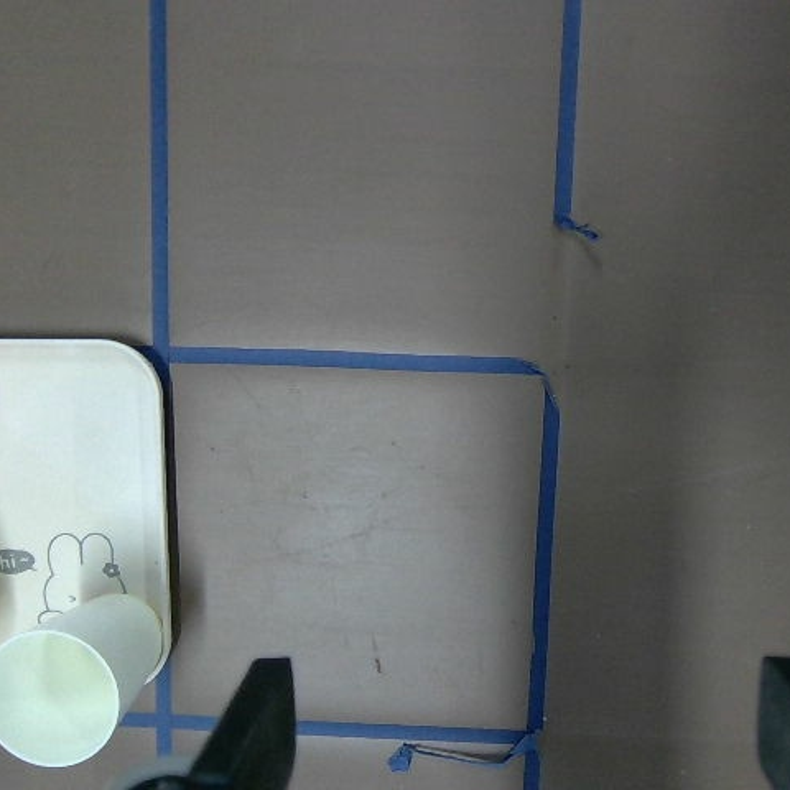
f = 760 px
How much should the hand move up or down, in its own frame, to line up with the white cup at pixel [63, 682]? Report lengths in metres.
You'd move 0.150m down.

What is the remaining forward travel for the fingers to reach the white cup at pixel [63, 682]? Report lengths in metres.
Estimated 0.288m.

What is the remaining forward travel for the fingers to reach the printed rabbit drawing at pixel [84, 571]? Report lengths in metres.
Estimated 0.316m.

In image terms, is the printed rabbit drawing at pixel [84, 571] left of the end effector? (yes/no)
Yes

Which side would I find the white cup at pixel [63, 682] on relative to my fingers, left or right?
It's left for the white cup at pixel [63, 682].

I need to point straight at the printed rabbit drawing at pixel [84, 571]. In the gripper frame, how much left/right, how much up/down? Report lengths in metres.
You'd move 0.263m left and 0.090m down.

